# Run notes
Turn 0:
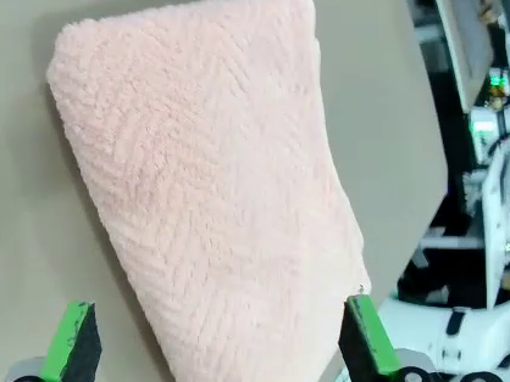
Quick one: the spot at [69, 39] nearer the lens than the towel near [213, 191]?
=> Yes.
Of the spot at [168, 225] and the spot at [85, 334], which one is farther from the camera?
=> The spot at [168, 225].
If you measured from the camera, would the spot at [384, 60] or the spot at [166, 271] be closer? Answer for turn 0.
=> The spot at [166, 271].
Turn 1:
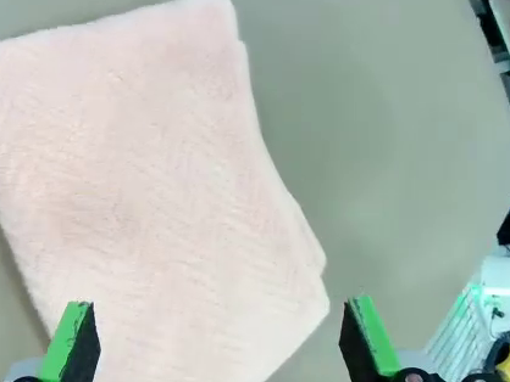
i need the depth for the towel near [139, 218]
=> 29.3 cm.
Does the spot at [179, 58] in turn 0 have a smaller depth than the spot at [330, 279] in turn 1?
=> Yes.
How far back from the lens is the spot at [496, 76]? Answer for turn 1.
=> 95.3 cm.
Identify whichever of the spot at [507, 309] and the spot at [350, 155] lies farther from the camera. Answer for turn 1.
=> The spot at [507, 309].
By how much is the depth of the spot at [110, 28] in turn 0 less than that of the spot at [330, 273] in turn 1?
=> 23.5 cm.
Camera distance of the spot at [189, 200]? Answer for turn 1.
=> 31.9 cm.
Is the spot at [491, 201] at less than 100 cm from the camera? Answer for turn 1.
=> Yes.
